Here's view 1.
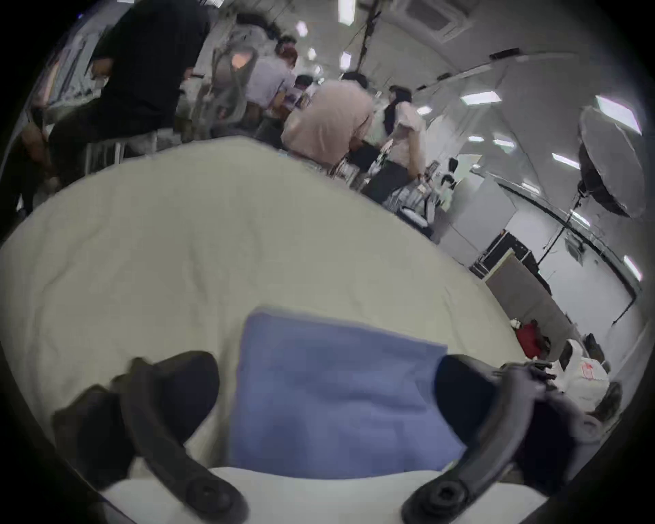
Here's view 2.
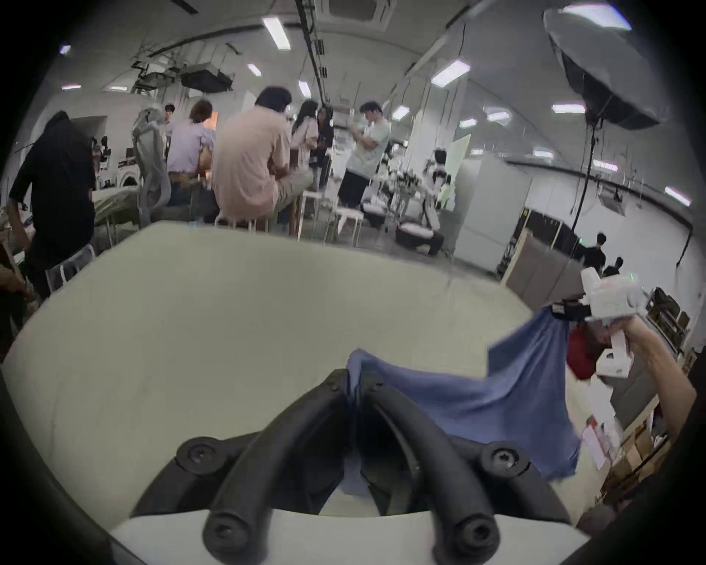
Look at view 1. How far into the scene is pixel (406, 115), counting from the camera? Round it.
112 centimeters.
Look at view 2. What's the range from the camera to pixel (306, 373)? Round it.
33 centimeters.
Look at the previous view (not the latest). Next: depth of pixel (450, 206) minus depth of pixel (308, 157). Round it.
217 centimeters.
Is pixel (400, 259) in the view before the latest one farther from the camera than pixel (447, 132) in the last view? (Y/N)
N.
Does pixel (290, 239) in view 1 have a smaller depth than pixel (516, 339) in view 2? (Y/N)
Y.
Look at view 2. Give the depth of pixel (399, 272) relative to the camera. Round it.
82 centimeters.
